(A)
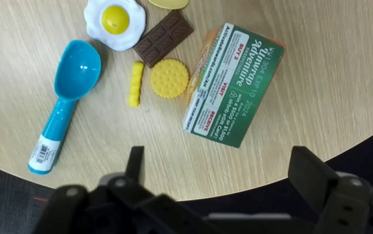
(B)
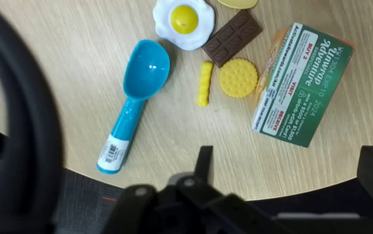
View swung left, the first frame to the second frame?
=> yes
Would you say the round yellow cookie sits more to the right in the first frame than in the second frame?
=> no
